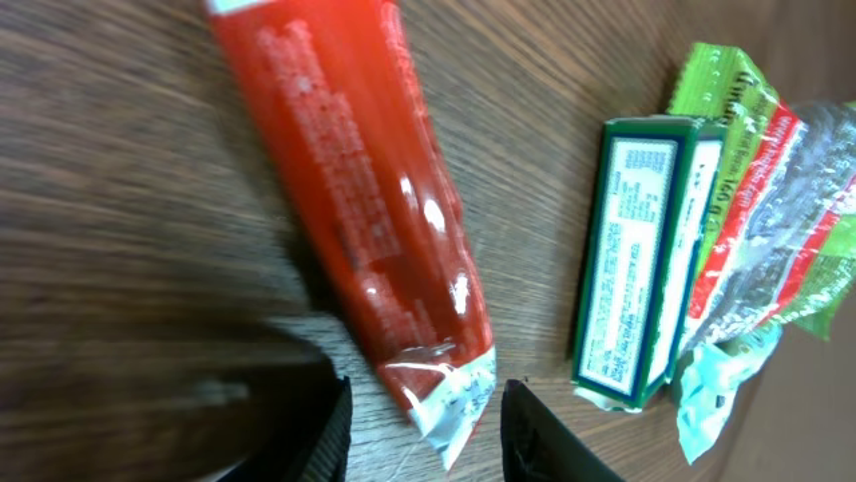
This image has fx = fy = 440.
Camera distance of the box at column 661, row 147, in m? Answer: Looks like 0.124 meters.
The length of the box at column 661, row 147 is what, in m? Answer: I'd say 0.093 meters.
